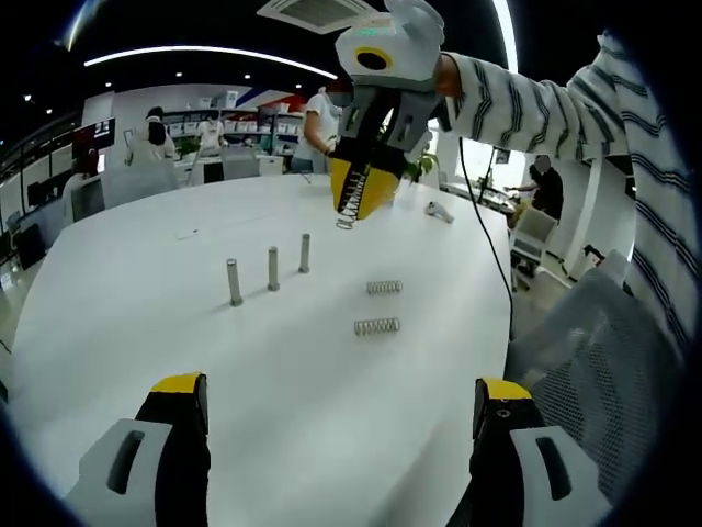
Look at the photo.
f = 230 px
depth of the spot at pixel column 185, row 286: 27.1 cm
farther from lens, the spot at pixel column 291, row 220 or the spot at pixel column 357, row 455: The spot at pixel column 291, row 220
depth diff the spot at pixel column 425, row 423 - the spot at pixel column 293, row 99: -470.4 cm
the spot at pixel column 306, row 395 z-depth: 17.7 cm
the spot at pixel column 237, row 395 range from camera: 16.2 cm
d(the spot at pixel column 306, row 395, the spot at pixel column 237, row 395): 6.0 cm
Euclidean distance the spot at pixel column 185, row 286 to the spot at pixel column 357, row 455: 29.5 cm
